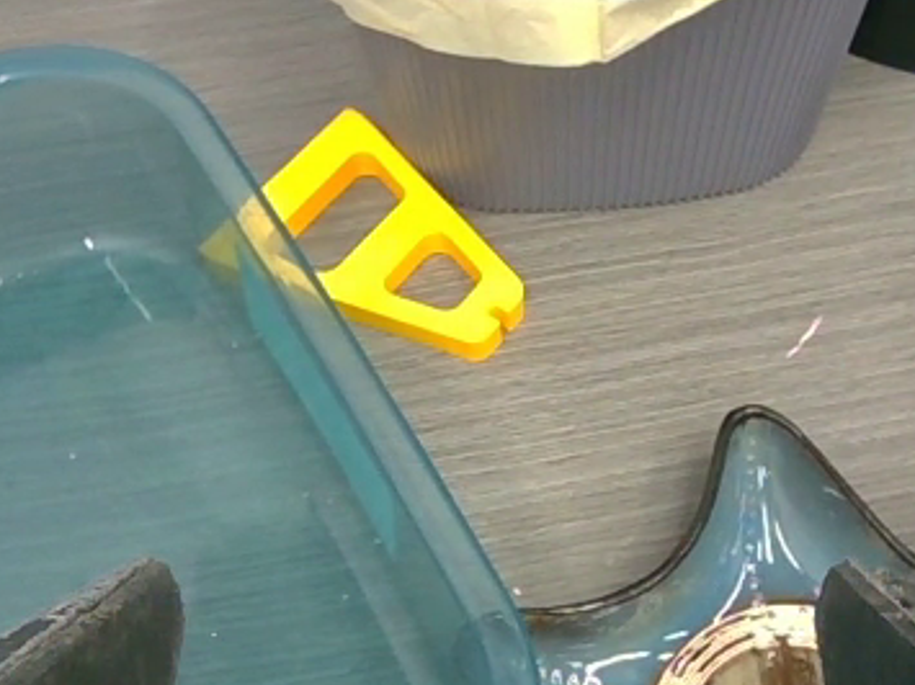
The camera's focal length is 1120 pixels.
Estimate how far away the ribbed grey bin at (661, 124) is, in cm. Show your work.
Physical size ~ 18.8 cm
Opposite edges: (396, 144), (847, 45)
Apparent size = sqrt((847 - 396)**2 + (144 - 45)**2) = 462 px
Depth = focal length * physical size / apparent size = 1120 * 18.8 / 462 = 45.6 cm
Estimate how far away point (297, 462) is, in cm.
43.9
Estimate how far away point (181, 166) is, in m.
0.420
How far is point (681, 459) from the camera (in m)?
0.435
